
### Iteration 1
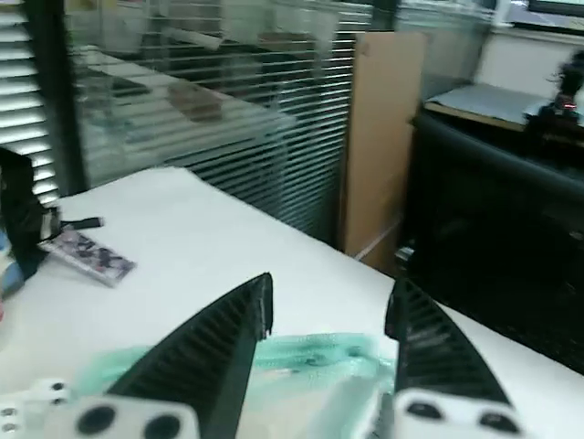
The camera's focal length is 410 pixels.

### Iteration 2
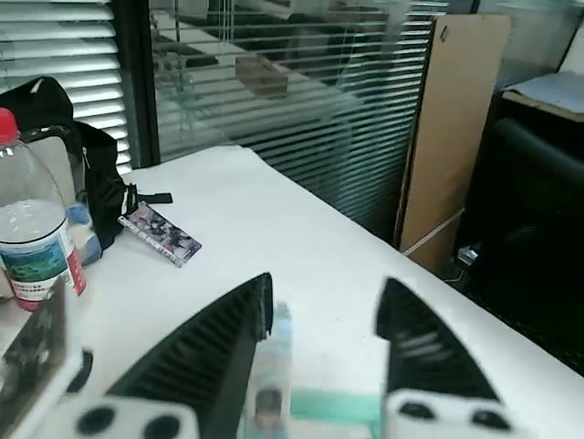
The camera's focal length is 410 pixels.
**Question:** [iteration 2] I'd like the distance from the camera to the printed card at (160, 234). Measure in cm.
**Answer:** 52.1 centimeters

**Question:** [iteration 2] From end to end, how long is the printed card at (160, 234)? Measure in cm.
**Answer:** 9.3 centimeters

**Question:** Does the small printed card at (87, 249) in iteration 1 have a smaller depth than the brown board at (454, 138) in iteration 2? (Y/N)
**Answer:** Y

